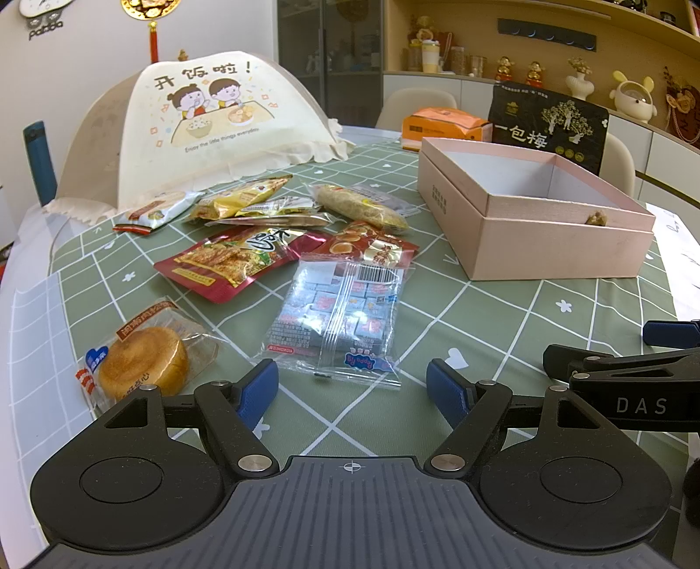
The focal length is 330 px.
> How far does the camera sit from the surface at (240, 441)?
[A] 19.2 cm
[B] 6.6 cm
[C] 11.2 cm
B
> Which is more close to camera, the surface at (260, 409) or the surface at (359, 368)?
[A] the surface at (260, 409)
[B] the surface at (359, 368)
A
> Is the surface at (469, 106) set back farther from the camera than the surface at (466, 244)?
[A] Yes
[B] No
A
